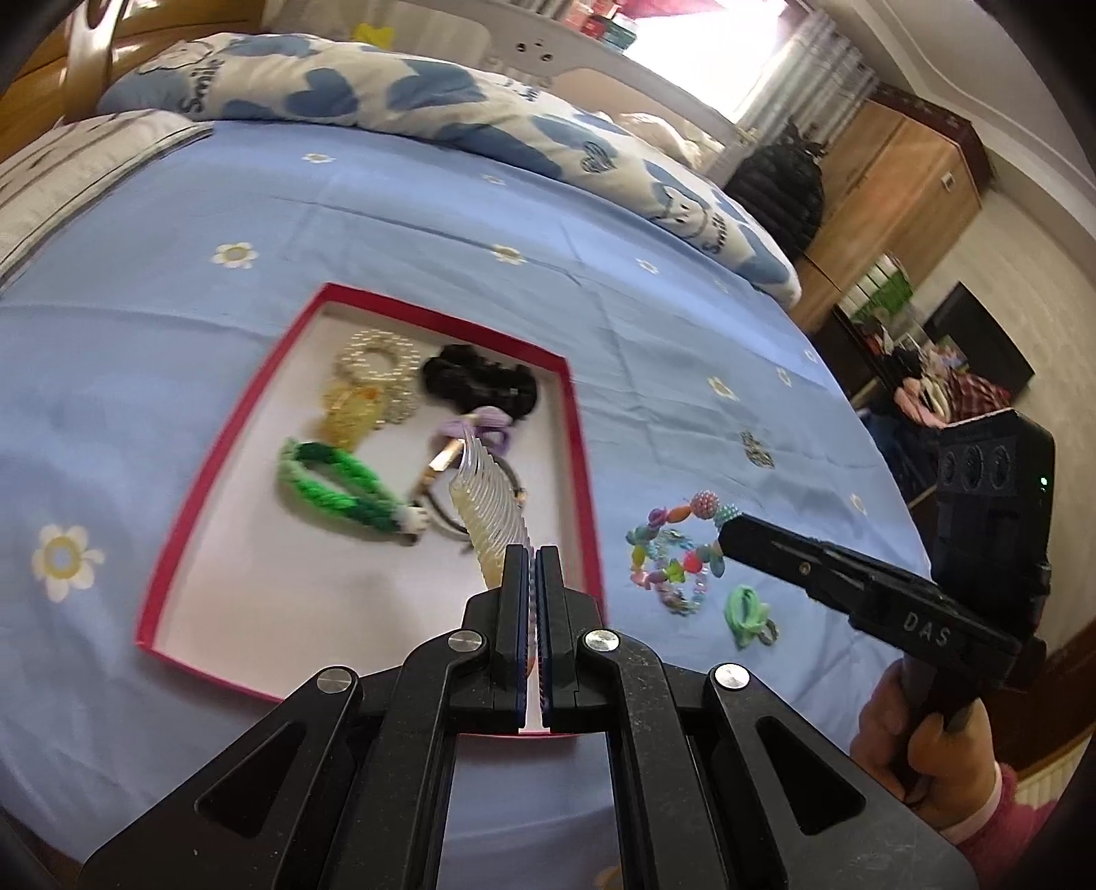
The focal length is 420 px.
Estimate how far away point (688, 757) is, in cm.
4.7
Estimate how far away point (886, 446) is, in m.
1.519
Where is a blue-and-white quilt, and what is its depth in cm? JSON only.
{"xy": [595, 168], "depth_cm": 78.9}
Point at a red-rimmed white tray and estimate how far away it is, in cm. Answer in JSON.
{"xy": [264, 594], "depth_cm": 16.3}
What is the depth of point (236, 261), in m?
0.290
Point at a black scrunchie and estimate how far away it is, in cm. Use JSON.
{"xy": [458, 375], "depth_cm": 30.0}
